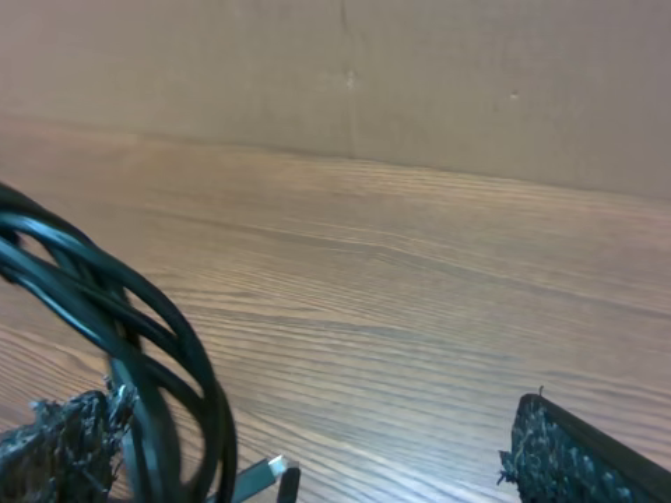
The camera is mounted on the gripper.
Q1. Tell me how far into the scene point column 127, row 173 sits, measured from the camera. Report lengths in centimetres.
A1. Roughly 67.1 centimetres.

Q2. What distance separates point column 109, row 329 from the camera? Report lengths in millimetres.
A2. Roughly 109 millimetres.

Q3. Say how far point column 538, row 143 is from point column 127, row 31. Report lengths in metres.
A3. Roughly 0.566 metres.

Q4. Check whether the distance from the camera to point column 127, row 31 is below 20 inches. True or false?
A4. False.

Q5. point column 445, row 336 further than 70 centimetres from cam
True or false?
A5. False.

